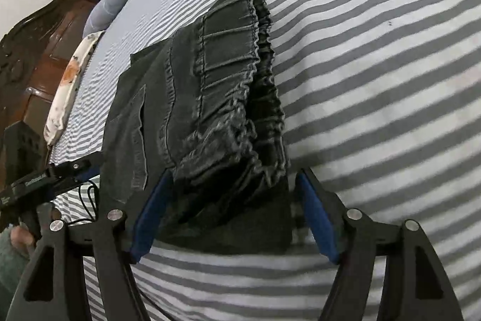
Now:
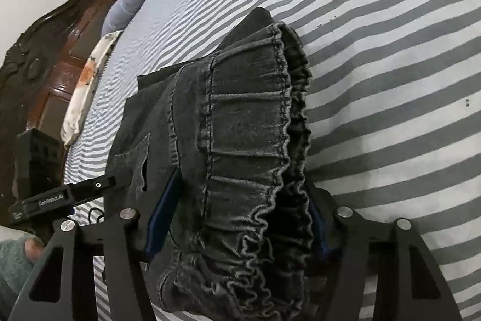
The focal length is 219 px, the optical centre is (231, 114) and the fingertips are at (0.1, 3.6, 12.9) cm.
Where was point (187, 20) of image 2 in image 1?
[173, 10]
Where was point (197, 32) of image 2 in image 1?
[183, 17]
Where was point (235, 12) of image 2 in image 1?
out of view
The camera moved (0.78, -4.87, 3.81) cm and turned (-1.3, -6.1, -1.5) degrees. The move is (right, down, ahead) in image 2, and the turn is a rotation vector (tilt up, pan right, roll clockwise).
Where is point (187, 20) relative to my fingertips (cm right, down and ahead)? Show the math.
In image 1: (173, 10)
Lens distortion: too large to triangulate
Estimated depth ≈ 29.7 cm
Right of the camera ≈ -6.6 cm
Down from the camera ≈ -13.9 cm
From the fingertips = (right, down, depth) − fingertips = (-6.6, -13.9, 29.7) − (0.1, 3.6, 12.9) = (-6.7, -17.5, 16.8) cm
Would closing now pinch that exact spot? no
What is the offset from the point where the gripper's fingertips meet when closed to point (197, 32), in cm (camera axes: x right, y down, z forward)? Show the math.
In image 1: (183, 17)
Lens distortion: too large to triangulate
Estimated depth ≈ 25.0 cm
Right of the camera ≈ -4.2 cm
Down from the camera ≈ -10.0 cm
From the fingertips = (right, down, depth) − fingertips = (-4.2, -10.0, 25.0) − (0.1, 3.6, 12.9) = (-4.3, -13.6, 12.1) cm
Would closing now pinch that exact spot? no
